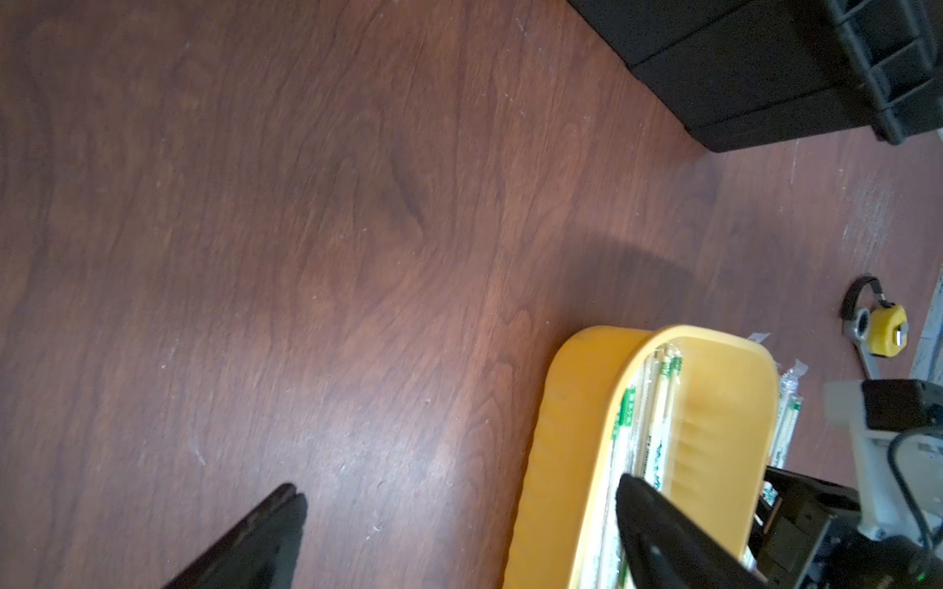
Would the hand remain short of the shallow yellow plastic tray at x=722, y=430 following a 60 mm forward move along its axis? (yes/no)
yes
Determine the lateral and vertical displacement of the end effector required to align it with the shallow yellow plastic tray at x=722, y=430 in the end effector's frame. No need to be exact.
The in-plane displacement from the gripper axis to the shallow yellow plastic tray at x=722, y=430 amounts to 20 cm to the right and 11 cm down.
